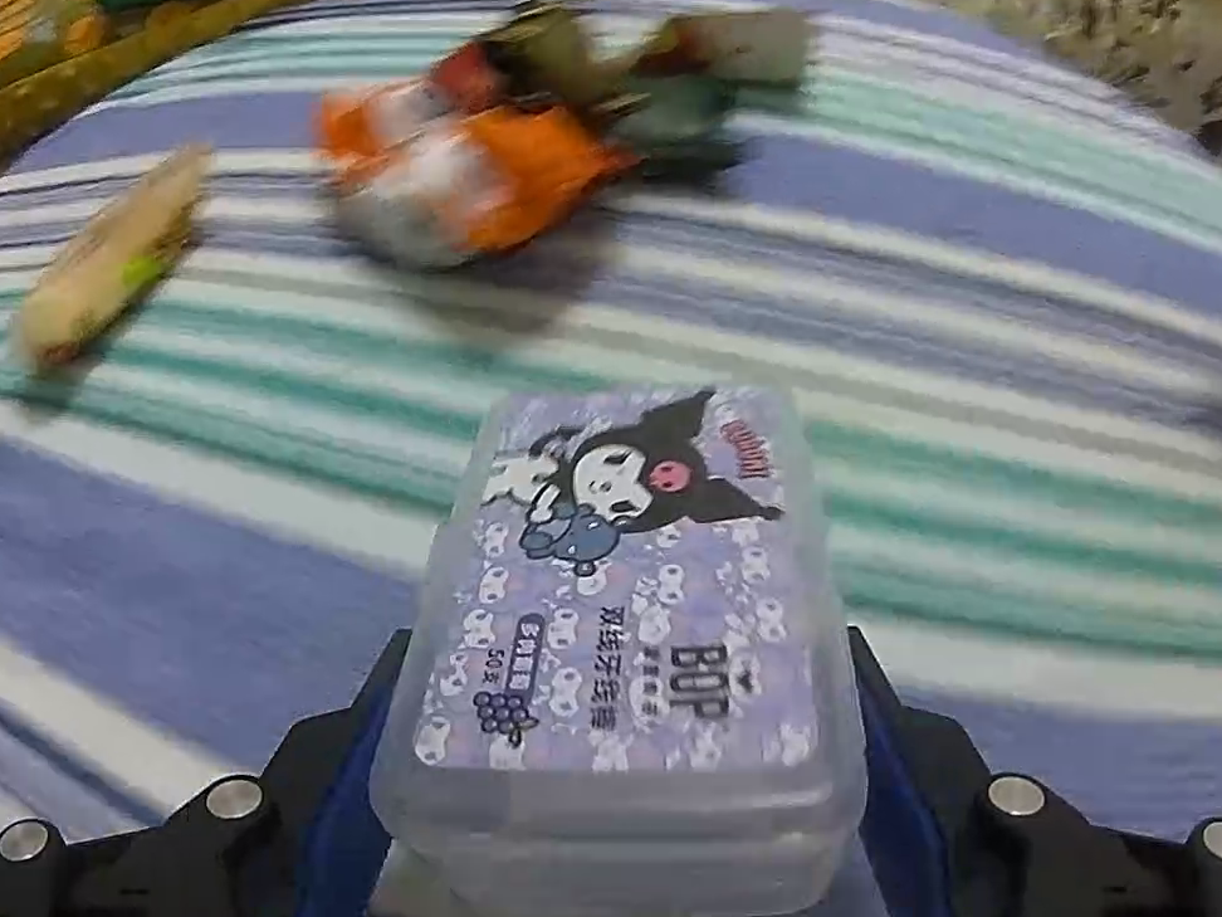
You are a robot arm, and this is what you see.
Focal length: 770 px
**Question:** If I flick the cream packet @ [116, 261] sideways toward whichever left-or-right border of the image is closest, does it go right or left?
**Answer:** left

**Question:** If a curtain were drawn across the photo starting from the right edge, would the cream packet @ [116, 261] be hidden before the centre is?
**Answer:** no

